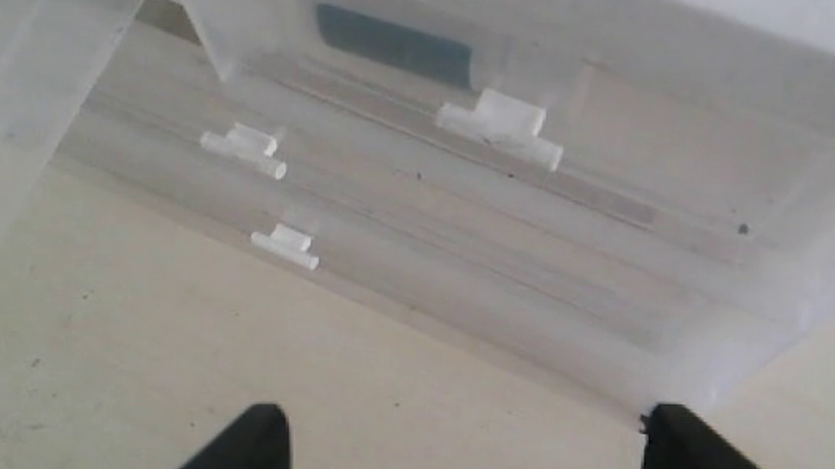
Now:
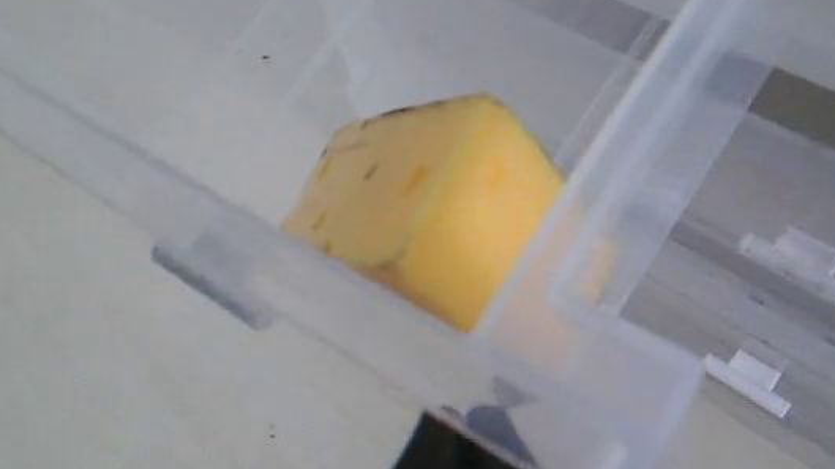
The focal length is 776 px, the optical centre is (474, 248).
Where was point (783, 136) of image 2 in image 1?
[178, 51]
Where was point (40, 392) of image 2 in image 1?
out of view
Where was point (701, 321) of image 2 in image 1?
[237, 204]
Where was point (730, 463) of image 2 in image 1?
[286, 313]
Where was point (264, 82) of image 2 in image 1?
out of view
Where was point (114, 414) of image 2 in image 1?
out of view
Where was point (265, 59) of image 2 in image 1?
out of view
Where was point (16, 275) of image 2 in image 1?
out of view
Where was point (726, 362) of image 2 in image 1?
[268, 234]
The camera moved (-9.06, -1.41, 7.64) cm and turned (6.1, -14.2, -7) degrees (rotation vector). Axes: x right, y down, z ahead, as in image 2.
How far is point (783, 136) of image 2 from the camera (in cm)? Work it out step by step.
In image 1: (178, 51)
Lens distortion: small
Corrected for the turn = (178, 51) rotated by (-6.1, 14.2, 7) degrees = (406, 125)
Disparity in x = 406 - 783 = -377 px
Pixels from centre = 406 - 474 = -68 px
Depth = (focal length * move right - pixels from centre * move ahead) / disparity = (776 * (-9.06) - (-68) * 7.64) / (-377) = (-7030.56 - (-519.52)) / (-377) = -6511.04 / (-377) = 17.3 cm
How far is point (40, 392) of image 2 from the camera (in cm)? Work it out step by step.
In image 1: out of view, so can't triangulate
Depth by eye ≈ 33.2 cm
